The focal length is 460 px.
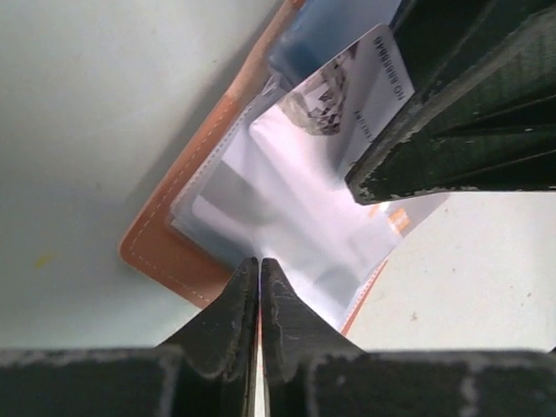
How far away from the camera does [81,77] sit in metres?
0.121

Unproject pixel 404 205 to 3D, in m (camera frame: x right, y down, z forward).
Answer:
(0.051, -0.001, 0.188)

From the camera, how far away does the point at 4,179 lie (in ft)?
0.369

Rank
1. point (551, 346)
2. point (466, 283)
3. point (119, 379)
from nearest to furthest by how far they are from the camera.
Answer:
point (119, 379)
point (466, 283)
point (551, 346)

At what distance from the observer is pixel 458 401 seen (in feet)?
0.104

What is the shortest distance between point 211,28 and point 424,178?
81 mm

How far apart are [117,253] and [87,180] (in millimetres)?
23

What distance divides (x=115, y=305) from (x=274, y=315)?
6.1 cm

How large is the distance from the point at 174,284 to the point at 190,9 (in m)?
0.084

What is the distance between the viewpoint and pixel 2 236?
11.3cm

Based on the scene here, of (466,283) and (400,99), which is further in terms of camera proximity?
(466,283)

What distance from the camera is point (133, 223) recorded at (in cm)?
13.3

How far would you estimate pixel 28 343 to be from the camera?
12.0 cm

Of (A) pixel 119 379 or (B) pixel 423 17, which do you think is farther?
(B) pixel 423 17

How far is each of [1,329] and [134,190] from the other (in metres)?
0.050

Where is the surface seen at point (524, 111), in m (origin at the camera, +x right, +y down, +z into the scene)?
(0.065, -0.026, 0.122)

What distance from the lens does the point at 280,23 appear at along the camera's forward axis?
157 mm

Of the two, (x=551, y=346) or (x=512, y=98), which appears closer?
(x=512, y=98)

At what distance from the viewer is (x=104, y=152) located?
4.99 inches

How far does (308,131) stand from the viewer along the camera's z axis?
0.151 meters

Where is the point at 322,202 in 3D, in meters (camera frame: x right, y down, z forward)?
(0.016, -0.002, 0.162)

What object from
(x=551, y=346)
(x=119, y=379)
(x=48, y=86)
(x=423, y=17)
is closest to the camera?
(x=119, y=379)

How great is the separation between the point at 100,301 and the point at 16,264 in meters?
0.025
